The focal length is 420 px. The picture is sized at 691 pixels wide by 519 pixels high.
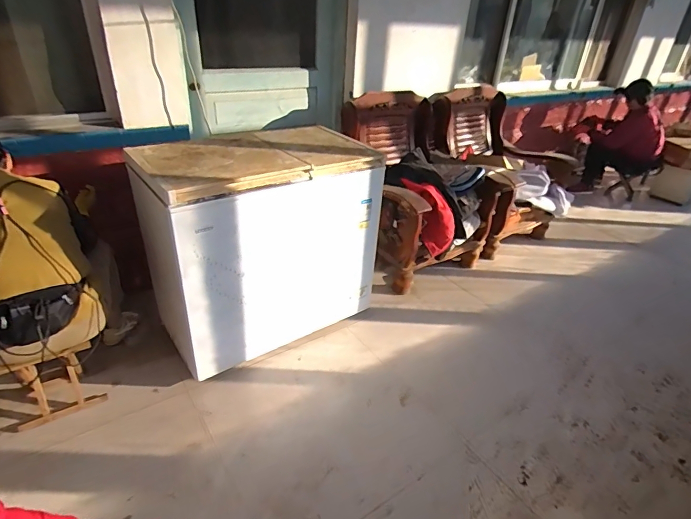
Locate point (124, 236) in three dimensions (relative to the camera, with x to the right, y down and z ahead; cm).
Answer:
(-103.1, -10.7, 195.8)

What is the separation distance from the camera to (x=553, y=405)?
67.20 inches

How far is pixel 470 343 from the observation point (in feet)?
6.45

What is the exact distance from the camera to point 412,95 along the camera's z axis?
8.143 feet

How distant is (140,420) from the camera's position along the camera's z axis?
152.4 cm

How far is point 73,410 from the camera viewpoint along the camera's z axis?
153.6 cm

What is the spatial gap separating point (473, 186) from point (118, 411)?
1.95 meters

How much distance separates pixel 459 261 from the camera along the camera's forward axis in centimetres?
254.2

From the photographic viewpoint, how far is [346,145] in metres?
1.84

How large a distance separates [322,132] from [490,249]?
131.1 centimetres

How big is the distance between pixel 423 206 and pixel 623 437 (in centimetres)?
122.9

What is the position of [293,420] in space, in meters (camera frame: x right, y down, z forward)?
(-0.197, 0.605, 1.580)

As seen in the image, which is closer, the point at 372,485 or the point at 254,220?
the point at 372,485

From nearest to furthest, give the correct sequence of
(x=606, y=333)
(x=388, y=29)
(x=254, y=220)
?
(x=254, y=220) → (x=606, y=333) → (x=388, y=29)

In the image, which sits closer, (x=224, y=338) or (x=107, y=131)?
(x=224, y=338)

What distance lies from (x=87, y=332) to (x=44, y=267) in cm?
25.5

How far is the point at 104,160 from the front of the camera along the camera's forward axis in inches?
69.49

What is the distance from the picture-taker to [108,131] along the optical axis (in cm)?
178.2

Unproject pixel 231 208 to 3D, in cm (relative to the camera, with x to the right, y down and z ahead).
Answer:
(-38.0, -17.1, 140.0)

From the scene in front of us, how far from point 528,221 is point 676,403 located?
1292 millimetres

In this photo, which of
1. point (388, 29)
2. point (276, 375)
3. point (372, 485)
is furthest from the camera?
point (388, 29)

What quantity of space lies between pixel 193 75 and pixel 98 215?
29.74 inches
